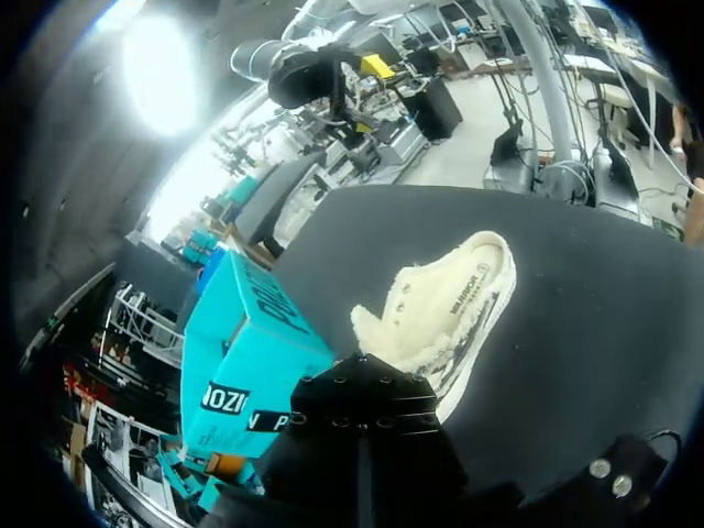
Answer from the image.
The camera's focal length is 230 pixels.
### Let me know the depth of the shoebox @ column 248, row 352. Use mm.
About 246 mm

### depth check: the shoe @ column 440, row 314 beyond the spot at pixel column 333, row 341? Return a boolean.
False

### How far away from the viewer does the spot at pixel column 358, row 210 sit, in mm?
About 545 mm

